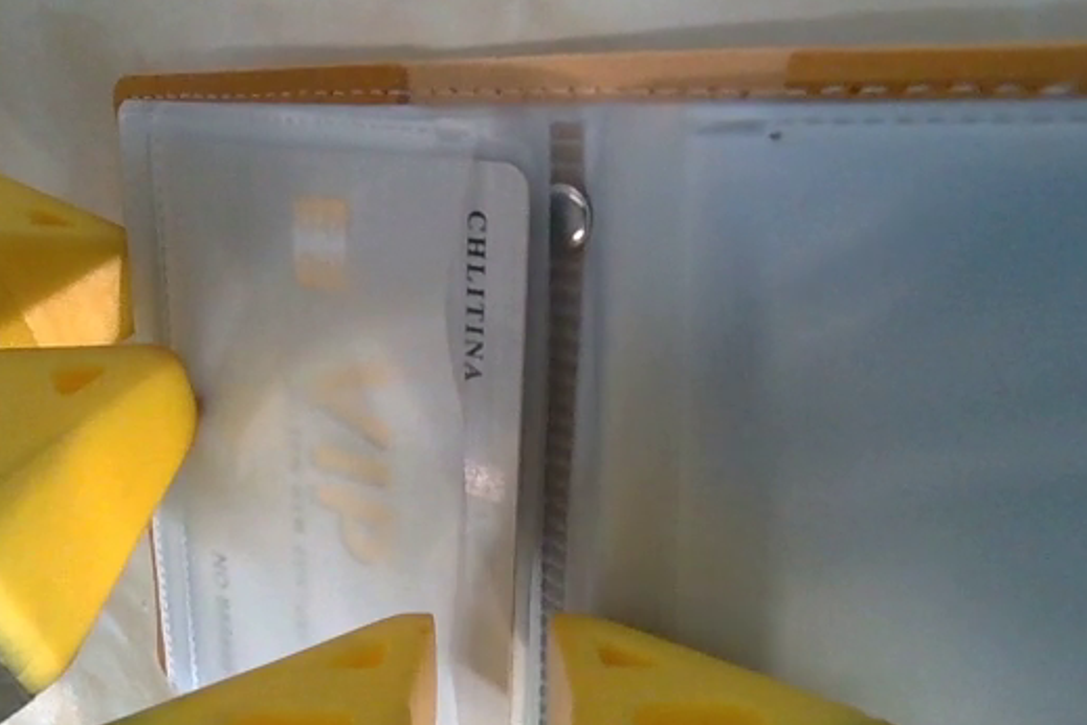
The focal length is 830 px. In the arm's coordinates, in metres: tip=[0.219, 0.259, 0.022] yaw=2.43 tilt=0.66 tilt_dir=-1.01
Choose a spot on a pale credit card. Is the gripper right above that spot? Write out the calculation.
Pale credit card: pixel (386, 420)
Spot straight below the gripper: (521, 629)
Offset right in the picture ≈ -0.021 m
Offset up in the picture ≈ 0.021 m
Picture right, in the arm's axes = (cos(yaw), sin(yaw)) = (cos(2.43), sin(2.43)) = (-0.757, 0.653)
Picture up, in the arm's axes = (-sin(yaw), cos(yaw)) = (-0.653, -0.757)
Move = offset right × picture right + offset up × picture up = -0.021 × (-0.757, 0.653) + 0.021 × (-0.653, -0.757) = (0.002, -0.030) m
Goal = tip + move = (0.219, 0.259) + (0.002, -0.030) = (0.221, 0.229) m
Length of the move = √(0.002² + (-0.030)²) = 0.030 m
Lined up (within 0.02 m)? 0.030 ≥ 0.02, so no
